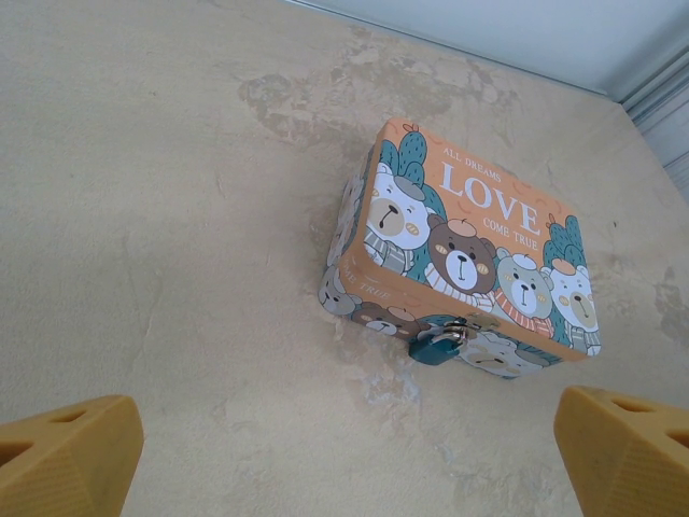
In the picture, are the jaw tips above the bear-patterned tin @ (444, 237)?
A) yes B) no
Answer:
B
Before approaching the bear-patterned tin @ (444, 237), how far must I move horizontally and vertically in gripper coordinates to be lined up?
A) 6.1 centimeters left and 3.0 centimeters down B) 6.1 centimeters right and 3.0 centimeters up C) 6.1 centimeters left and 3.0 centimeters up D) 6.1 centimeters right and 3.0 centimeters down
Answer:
D
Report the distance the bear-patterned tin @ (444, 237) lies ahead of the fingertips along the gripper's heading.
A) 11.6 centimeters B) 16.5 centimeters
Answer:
B
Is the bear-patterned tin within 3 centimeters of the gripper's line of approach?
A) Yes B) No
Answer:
B
